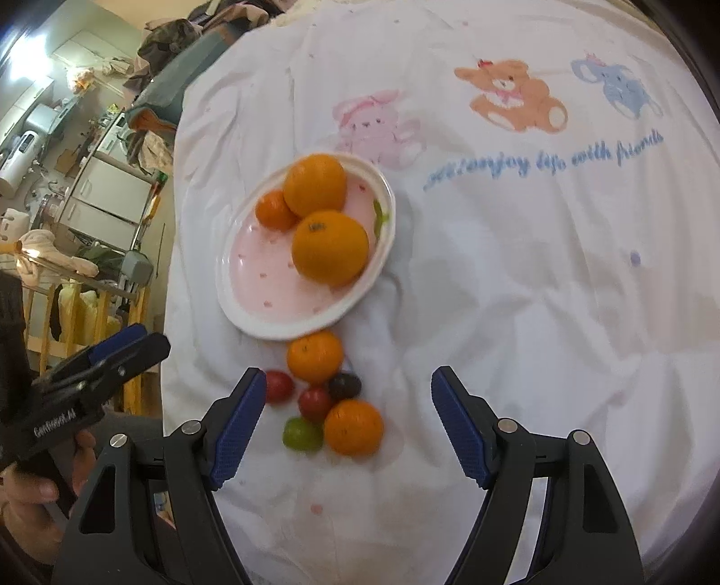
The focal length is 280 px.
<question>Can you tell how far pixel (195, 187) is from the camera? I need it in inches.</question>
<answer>13.7 in</answer>
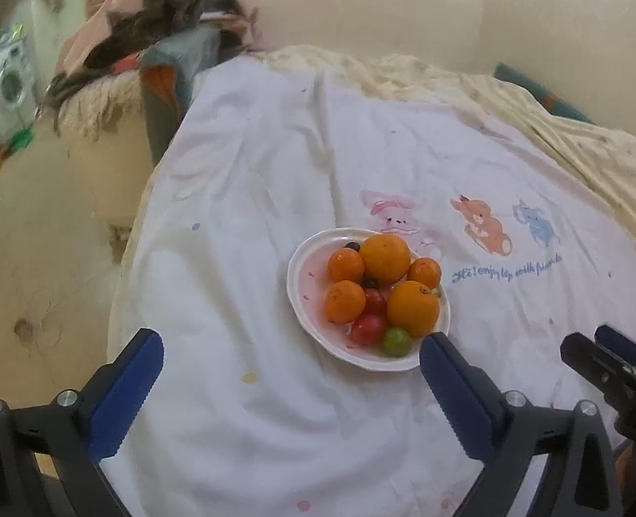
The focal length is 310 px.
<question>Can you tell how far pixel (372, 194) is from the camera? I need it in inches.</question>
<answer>19.1 in</answer>
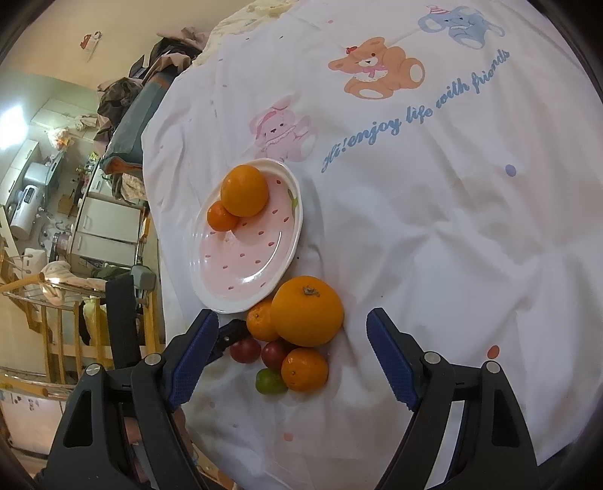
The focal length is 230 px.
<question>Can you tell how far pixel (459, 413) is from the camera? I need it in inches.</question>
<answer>4.0 in</answer>
